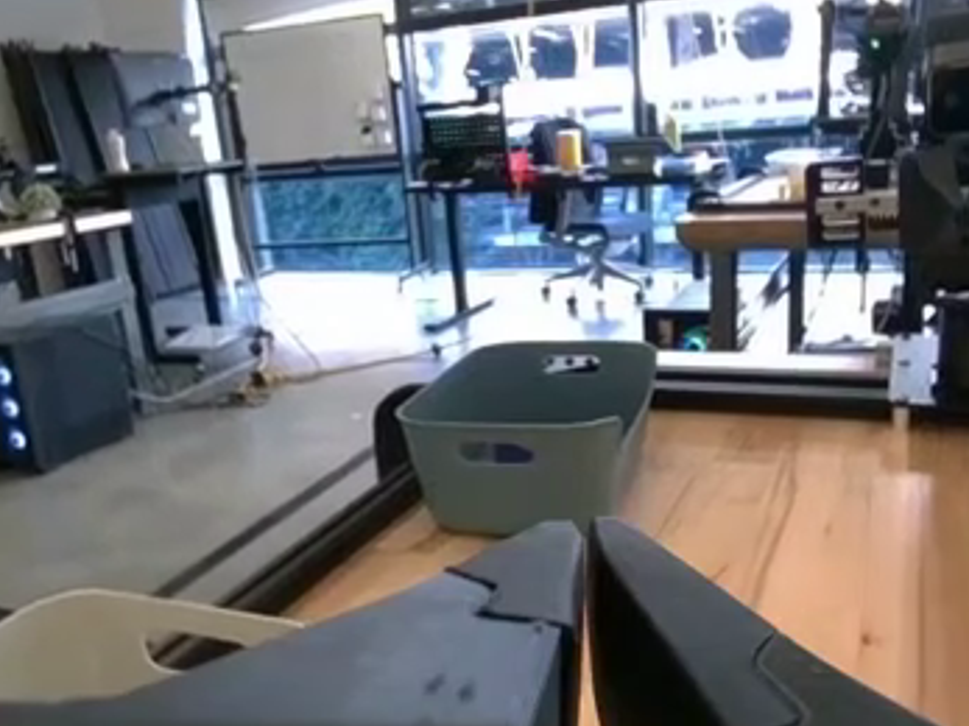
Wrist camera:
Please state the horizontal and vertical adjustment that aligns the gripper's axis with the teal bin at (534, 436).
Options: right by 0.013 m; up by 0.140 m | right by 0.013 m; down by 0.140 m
right by 0.013 m; down by 0.140 m

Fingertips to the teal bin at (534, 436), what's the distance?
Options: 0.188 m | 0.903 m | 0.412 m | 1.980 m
0.412 m

